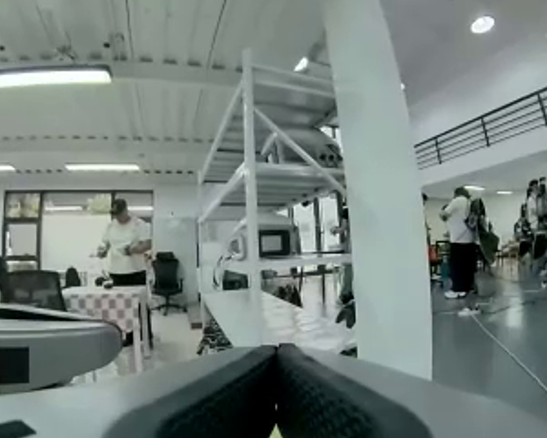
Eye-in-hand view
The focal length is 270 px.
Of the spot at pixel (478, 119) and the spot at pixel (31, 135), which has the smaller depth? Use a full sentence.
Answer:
Of the spot at pixel (478, 119) and the spot at pixel (31, 135), the lower depth value goes to the spot at pixel (31, 135).
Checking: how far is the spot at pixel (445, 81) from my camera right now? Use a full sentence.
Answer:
The depth of the spot at pixel (445, 81) is 567 cm.
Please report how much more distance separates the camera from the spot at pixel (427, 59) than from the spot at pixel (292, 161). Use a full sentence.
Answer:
Seen from the camera, the spot at pixel (427, 59) lies further off than the spot at pixel (292, 161) by about 414 cm.
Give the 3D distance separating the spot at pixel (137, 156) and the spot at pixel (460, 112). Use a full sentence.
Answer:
distance from the spot at pixel (137, 156) to the spot at pixel (460, 112) is roughly 696 cm
